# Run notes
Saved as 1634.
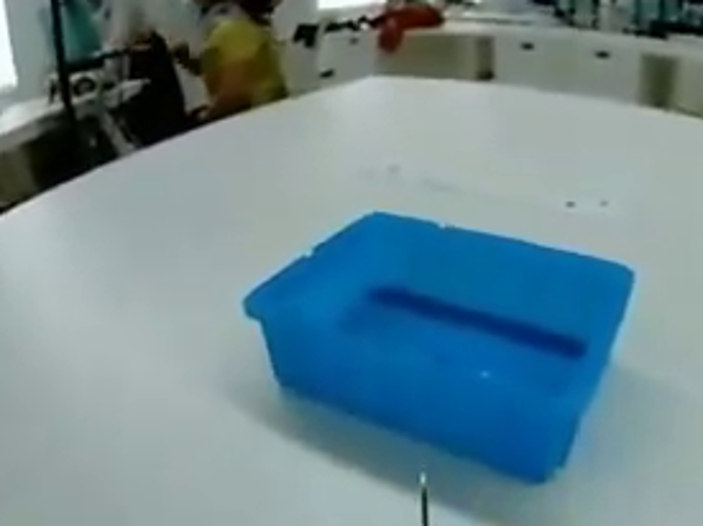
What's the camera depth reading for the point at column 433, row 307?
330 millimetres

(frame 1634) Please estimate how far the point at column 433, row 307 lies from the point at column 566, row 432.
148 millimetres

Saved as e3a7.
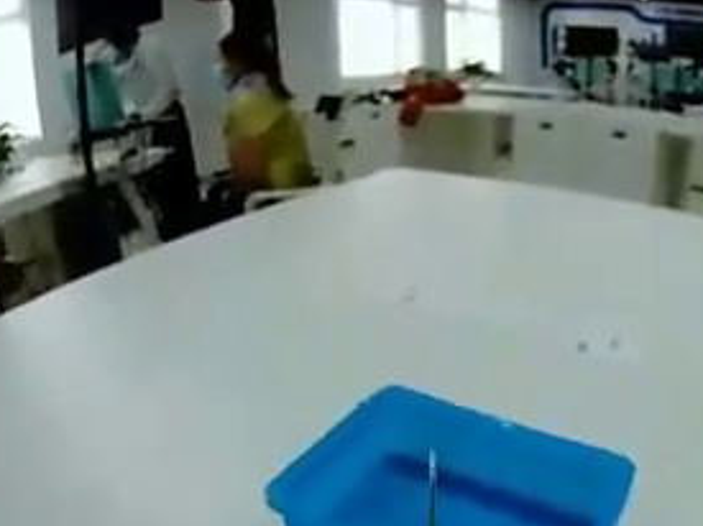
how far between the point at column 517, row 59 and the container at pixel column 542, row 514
6139 millimetres

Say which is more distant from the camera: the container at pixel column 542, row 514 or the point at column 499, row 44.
The point at column 499, row 44

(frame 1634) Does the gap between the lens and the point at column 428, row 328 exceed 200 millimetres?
Yes

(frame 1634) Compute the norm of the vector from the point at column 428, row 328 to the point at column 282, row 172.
361 millimetres

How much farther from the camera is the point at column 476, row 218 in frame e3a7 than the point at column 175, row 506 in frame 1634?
636 millimetres

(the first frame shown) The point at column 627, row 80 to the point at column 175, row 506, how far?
2643 millimetres

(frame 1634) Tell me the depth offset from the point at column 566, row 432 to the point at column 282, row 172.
429 millimetres

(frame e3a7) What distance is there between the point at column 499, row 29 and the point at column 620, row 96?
1691 millimetres

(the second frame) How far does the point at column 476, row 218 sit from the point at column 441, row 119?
2544 millimetres

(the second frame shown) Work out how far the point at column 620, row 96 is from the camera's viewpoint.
4785 millimetres

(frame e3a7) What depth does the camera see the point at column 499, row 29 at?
5712 millimetres

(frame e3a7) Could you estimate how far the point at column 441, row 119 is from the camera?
3237 millimetres

